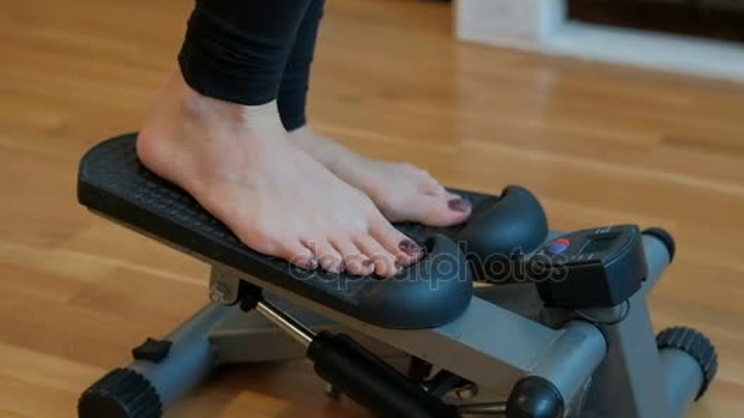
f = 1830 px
What is the length of the black plastic end cap at (692, 349) at its widest or tallest, whichever is longer? A rough figure will do. Don't use digits.
Answer:
Five centimetres
